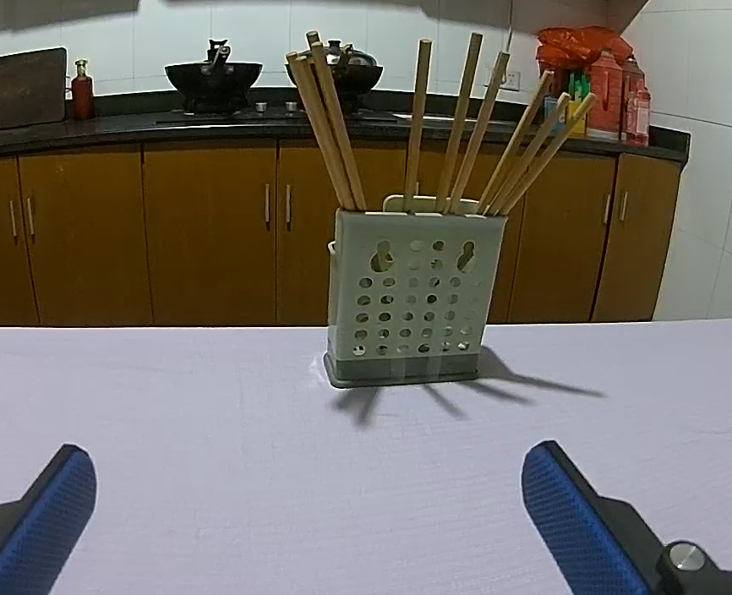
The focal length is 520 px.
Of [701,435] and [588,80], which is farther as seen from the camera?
[588,80]

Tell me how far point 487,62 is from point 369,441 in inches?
80.65

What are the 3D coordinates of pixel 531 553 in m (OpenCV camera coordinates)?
(0.099, 0.146, 0.264)

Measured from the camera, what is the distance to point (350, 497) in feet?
0.99

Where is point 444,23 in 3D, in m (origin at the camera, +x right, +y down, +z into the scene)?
(0.344, -1.121, 1.903)

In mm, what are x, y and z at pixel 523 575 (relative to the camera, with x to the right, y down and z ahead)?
(90, 151, 247)

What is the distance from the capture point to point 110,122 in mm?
1478

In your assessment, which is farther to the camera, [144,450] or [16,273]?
[16,273]

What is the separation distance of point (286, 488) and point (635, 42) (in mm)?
2398

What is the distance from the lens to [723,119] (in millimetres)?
1515

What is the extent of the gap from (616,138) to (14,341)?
205.1 cm

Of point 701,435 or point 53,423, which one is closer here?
point 53,423

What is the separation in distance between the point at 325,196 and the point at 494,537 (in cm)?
129.8

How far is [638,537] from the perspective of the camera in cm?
7.6

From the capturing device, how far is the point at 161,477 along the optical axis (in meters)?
0.30

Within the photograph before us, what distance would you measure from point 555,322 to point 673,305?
1.825 ft

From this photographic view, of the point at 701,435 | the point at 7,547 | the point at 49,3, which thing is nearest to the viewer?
the point at 7,547

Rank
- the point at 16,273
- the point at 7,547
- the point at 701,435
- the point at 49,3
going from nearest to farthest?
the point at 7,547
the point at 701,435
the point at 16,273
the point at 49,3

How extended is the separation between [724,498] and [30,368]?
583mm

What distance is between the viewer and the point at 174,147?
1.32 metres

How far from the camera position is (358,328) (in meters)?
0.41

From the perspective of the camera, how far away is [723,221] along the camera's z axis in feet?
5.18

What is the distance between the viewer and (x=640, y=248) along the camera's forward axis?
1.84 meters
